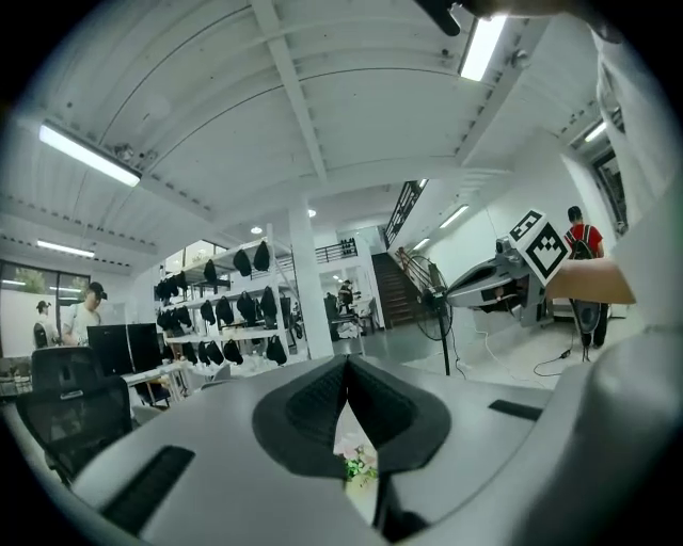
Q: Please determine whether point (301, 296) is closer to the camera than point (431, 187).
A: Yes.
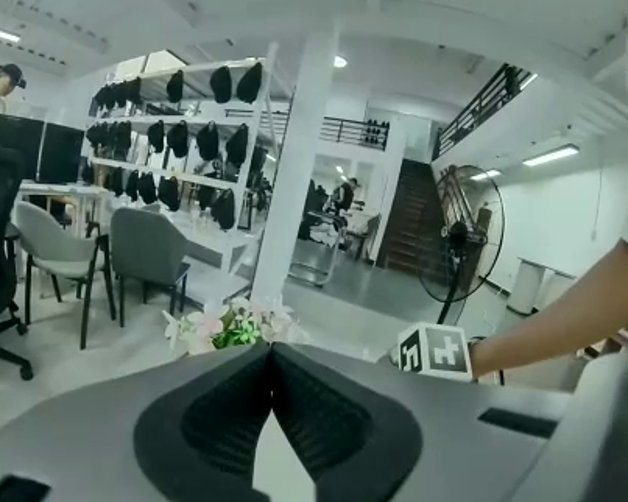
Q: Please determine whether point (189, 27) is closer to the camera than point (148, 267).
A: No.
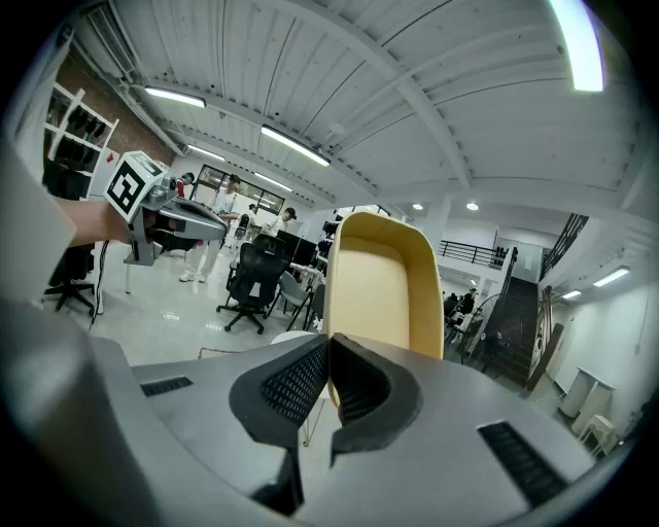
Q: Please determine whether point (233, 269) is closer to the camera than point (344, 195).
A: Yes.
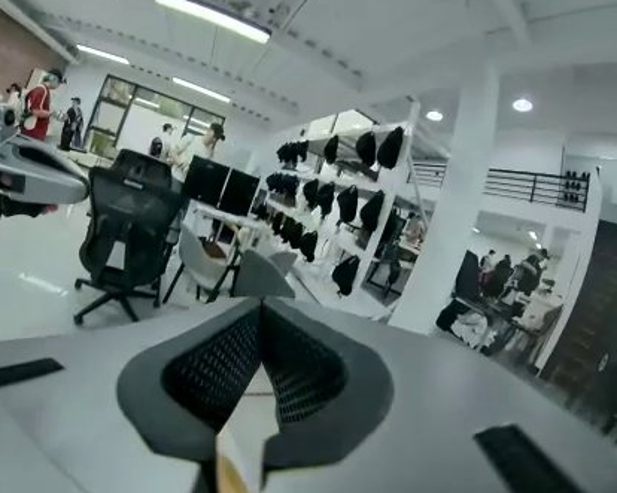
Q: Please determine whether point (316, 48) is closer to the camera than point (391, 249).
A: No.
